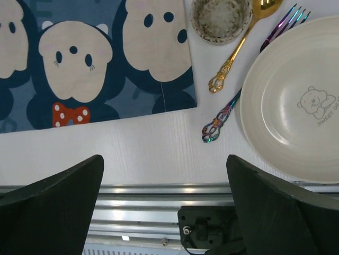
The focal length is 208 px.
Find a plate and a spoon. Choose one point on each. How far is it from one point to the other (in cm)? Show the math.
Plate: at (286, 133), depth ≈ 28.0 cm
Spoon: at (233, 55), depth ≈ 28.1 cm
Gap in the image plane ≈ 12.7 cm
Depth gap = 28.1 - 28.0 = 0.1 cm
Total distance = sqrt(gap in the image plane^2 + depth gap^2) = sqrt(12.7^2 + 0.1^2) = 12.7 cm
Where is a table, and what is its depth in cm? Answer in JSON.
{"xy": [132, 154], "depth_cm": 34.5}
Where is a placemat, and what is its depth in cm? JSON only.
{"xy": [122, 101], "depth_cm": 33.2}
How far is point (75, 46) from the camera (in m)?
0.335
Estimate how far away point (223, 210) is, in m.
0.318
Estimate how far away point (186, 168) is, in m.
0.326
